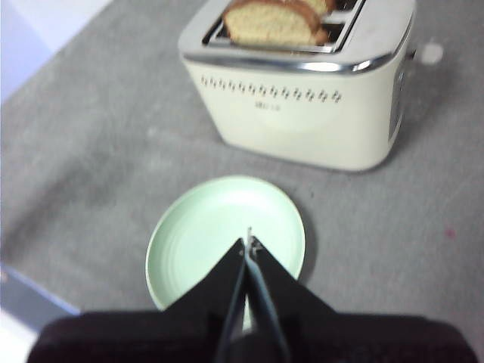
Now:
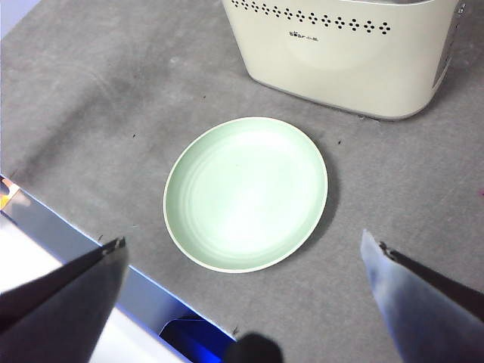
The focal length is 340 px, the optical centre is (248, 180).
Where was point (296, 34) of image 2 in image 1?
[261, 105]
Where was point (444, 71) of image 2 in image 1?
[397, 126]
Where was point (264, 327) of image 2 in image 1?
out of view
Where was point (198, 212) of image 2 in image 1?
[181, 275]
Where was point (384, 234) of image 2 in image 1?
[363, 279]
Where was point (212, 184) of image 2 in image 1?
[194, 245]
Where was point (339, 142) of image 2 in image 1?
[312, 195]
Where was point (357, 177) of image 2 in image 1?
[332, 227]
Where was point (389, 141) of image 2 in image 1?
[357, 191]
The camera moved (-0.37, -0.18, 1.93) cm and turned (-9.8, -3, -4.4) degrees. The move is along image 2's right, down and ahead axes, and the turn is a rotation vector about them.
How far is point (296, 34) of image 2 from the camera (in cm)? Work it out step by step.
Same point in image 1: (261, 105)
Lens distortion: small
Corrected for the turn = (261, 105) rotated by (9.8, 3, 4.4) degrees = (289, 43)
Shift in y = 43 − 34 = 9 px, too small to triangulate
Depth ≈ 34.9 cm
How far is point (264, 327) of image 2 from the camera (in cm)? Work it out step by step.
Same point in image 1: out of view, so can't triangulate
Depth ≈ 34.8 cm
